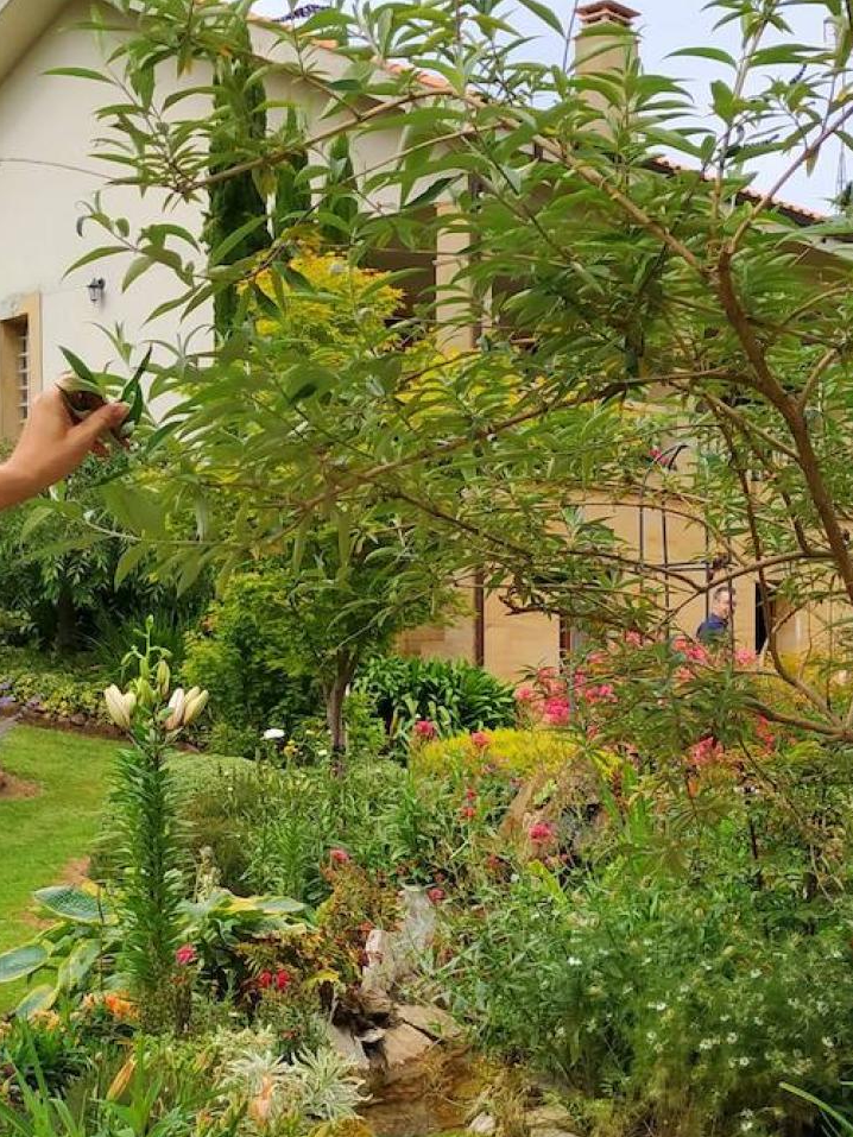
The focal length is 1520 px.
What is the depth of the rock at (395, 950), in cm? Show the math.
Edge pixels: (429, 894), (366, 993)
Actual size: about 37.7 cm
Size in pixels = sqrt((429 - 366)^2 + (993 - 894)^2) = 117 px
Depth = focal length * actual size / size in pixels = 1520 * 37.7 / 117 = 489.8 cm
